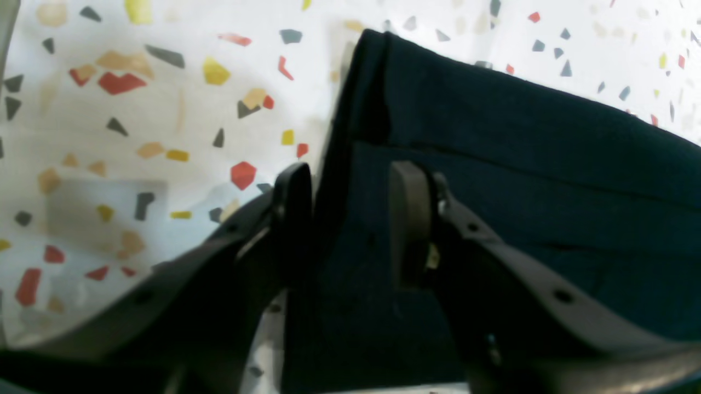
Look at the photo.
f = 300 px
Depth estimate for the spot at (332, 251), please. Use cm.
15.8 cm or so.
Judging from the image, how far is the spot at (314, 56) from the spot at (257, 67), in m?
Straight line: 0.029 m.
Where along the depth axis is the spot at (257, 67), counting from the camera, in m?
Its depth is about 0.148 m.
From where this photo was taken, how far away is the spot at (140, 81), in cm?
Around 13.8 cm.
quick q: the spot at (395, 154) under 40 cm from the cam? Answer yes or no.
Yes.
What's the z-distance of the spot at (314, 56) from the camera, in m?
0.153 m from the camera.
